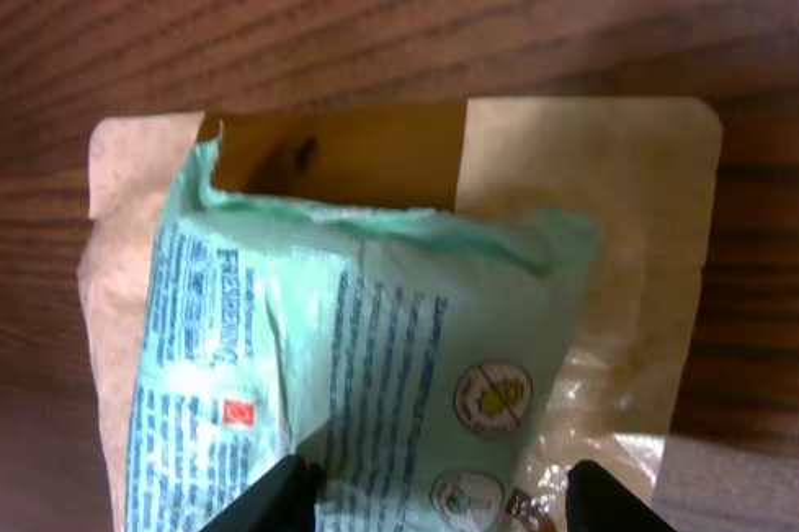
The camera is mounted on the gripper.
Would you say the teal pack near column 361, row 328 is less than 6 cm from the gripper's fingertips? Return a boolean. True
